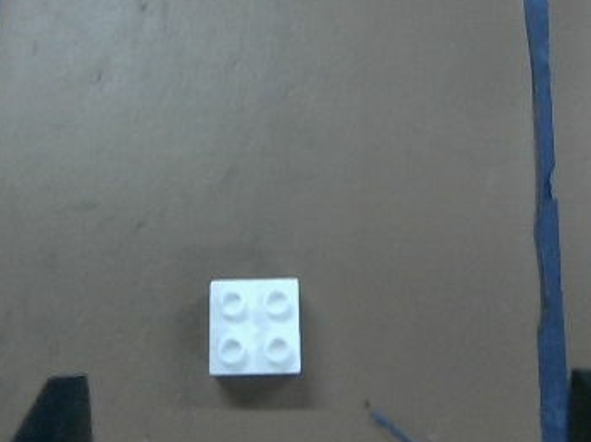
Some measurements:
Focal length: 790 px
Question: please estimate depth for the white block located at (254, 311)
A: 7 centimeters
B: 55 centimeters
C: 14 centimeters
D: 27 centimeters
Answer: D

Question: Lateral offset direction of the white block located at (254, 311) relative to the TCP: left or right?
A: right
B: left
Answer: B

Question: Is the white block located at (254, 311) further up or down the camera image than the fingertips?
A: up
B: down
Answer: A

